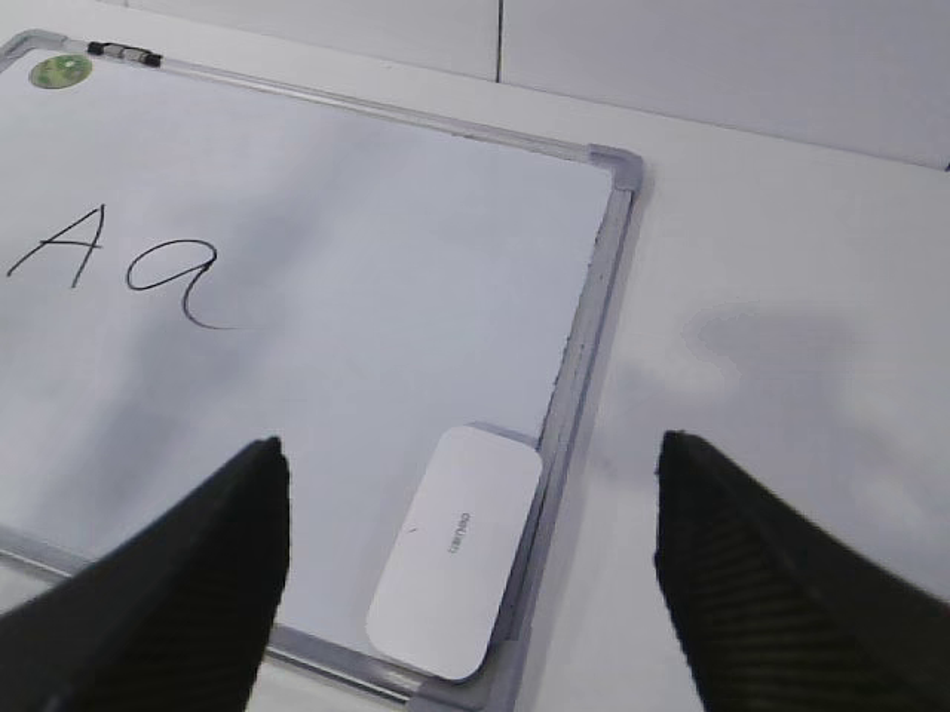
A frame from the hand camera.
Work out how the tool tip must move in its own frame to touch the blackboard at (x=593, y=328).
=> Right 9.1 centimeters; down 13.7 centimeters; forward 36.1 centimeters.
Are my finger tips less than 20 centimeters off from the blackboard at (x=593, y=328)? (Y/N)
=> N
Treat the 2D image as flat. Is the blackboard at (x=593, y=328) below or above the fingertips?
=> Above.
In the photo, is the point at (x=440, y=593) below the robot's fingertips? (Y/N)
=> Y.
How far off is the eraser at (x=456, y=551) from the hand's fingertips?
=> Approximately 27.6 centimeters.
